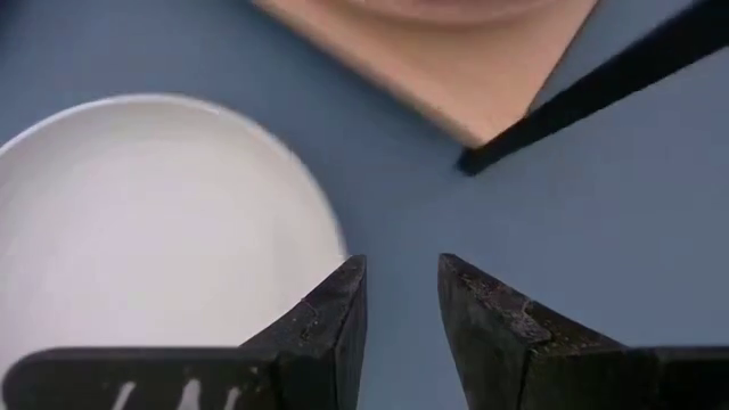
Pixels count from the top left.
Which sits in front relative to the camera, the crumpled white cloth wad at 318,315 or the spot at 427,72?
Crumpled white cloth wad not found.
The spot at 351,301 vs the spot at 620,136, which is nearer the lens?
The spot at 351,301.
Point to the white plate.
149,229
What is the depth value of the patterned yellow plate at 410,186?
No patterned yellow plate in this image.
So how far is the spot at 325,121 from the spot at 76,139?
13.3 cm.
